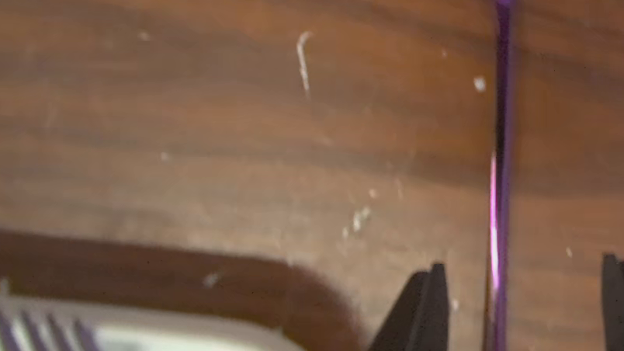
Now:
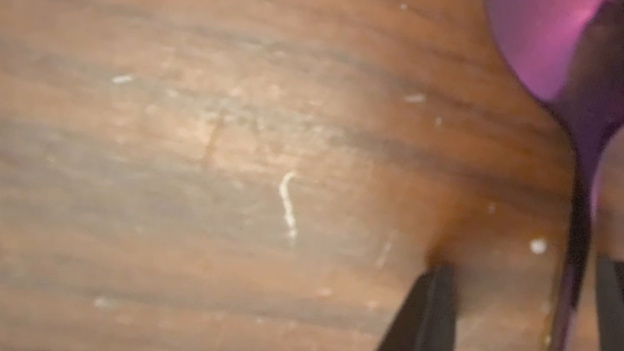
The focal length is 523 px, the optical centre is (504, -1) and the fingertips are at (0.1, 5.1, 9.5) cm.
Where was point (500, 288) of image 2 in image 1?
[457, 124]
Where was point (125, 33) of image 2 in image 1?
out of view
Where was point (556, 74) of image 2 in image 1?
out of view
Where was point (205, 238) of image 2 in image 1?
[245, 96]
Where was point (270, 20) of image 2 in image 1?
out of view
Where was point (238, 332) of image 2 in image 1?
[264, 183]
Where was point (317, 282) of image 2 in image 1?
[324, 129]
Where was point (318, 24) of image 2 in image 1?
out of view
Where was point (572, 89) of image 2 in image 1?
out of view
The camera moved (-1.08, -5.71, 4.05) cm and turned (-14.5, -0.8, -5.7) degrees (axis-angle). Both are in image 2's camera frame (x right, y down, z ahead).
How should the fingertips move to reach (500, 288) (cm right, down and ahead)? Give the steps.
Same point in image 1: (457, 124)
Lens distortion: small
Corrected for the turn = (457, 124) rotated by (14.5, 0.8, 5.7) degrees = (460, -15)
Disparity in y = -15 - 288 = -303 px
Pixels from centre = -15 - (-1) = -14 px
Depth = (focal length * move down - pixels from centre * move ahead) / disparity = (523 * (-5.71) - (-14) * 4.05) / (-303) = (-2986.33 - (-56.7)) / (-303) = -2929.63 / (-303) = 9.7 cm
Right of the camera ~ -0.1 cm
Down from the camera ~ 5.0 cm
From the fingertips = (right, down, depth) - fingertips = (-0.1, 5.0, 9.7) - (0.1, 5.1, 9.5) = (-0.2, -0.1, 0.2) cm
Between the fingers? yes
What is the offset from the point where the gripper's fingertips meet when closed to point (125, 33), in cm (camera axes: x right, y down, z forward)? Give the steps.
Same point in image 1: out of view, so can't triangulate
Estimated depth ~ 8.0 cm
Right of the camera = (x - centre x) * depth / focal length = (125 - 504) * 8.0 / 523 = -5.8 cm
Down from the camera = (y - centre y) * depth / focal length = (33 - (-1)) * 8.0 / 523 = 0.5 cm
From the fingertips = (right, down, depth) - fingertips = (-5.8, 0.5, 8.0) - (0.1, 5.1, 9.5) = (-5.9, -4.6, -1.5) cm
Between the fingers? no
